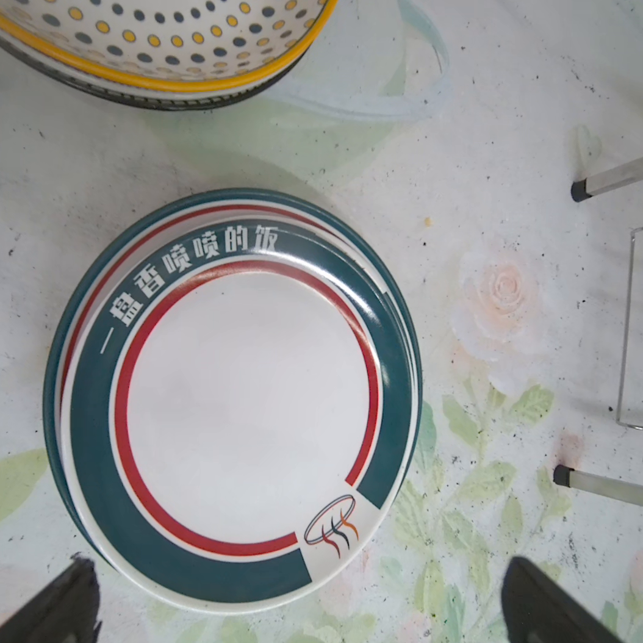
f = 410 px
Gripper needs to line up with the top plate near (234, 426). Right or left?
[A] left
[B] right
[A]

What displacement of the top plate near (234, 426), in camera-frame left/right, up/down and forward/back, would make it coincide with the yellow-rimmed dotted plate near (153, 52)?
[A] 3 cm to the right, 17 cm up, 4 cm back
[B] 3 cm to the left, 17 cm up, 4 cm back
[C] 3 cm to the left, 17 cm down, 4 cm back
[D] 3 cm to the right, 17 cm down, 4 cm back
[B]

